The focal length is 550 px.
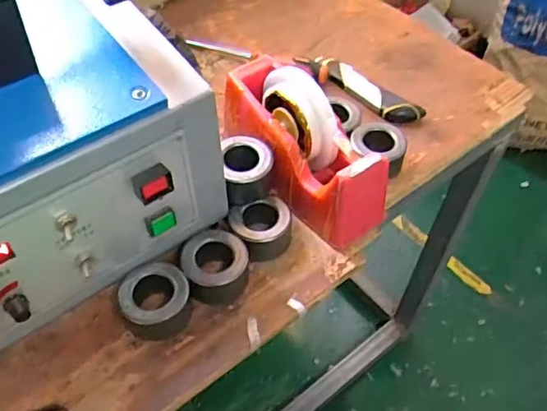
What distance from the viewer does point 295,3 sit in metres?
0.808

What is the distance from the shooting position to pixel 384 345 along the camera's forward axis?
1.126 metres

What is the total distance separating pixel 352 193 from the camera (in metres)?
0.500

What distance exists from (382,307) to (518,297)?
336mm

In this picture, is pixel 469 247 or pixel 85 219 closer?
pixel 85 219

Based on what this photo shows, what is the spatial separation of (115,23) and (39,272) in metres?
0.206

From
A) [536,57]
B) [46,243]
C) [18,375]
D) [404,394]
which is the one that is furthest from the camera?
[536,57]

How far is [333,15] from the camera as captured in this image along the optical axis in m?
0.806

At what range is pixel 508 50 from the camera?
4.315 feet

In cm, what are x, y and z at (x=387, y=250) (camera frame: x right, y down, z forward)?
(28.1, 11.0, 135.6)

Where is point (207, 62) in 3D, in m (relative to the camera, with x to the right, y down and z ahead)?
(-0.089, -0.193, 0.741)

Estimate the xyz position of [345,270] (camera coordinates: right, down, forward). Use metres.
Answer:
(0.070, 0.063, 0.537)

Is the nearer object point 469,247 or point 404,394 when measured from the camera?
point 404,394

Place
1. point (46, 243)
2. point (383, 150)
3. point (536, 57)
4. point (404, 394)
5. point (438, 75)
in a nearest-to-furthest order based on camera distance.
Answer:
point (46, 243)
point (383, 150)
point (438, 75)
point (404, 394)
point (536, 57)

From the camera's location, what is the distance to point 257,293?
1.700ft

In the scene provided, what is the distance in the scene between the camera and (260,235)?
0.513 m

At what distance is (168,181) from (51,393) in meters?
0.204

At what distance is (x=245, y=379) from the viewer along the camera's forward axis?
113.3 cm

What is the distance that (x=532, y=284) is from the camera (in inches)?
49.96

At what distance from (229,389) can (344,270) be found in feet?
2.231

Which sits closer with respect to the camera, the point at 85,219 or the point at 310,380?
the point at 85,219

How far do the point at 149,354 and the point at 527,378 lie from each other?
92.4cm

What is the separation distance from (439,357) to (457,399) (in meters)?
0.088
